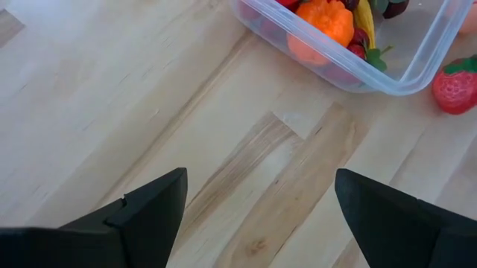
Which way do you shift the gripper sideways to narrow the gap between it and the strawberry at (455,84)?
right
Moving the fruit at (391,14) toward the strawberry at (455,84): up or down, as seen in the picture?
down
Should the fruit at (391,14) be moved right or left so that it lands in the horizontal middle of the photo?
left
